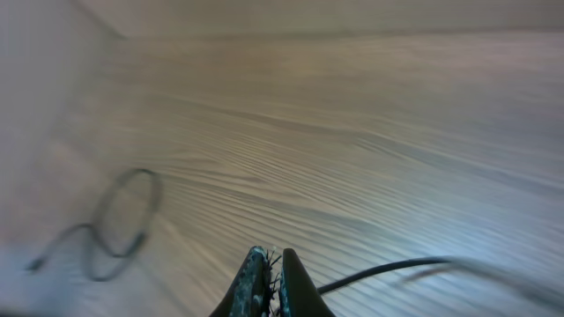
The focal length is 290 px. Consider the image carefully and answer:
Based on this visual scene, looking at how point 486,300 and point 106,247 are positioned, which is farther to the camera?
point 106,247

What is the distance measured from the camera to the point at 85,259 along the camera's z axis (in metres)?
0.525

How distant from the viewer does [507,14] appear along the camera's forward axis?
29.9cm

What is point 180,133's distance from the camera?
53.9cm

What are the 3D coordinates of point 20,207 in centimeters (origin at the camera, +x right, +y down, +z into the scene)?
(-70.4, 13.8, 77.1)

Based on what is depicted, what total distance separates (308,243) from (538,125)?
252mm

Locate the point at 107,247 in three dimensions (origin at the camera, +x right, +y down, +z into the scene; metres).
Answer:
(-0.306, 0.163, 0.507)

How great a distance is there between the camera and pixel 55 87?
0.890 metres

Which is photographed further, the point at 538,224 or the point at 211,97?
the point at 211,97

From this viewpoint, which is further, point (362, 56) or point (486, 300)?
point (362, 56)

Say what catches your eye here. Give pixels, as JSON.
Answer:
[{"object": "cord", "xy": [397, 266]}]

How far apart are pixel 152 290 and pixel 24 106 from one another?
0.800 metres

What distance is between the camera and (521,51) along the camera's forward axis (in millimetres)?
298

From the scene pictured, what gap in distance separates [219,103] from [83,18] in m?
0.715

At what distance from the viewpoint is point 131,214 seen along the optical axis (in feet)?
1.684

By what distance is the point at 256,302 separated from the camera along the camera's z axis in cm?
6.0

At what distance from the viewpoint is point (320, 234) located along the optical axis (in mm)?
324

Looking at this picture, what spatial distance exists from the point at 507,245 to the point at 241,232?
282 mm
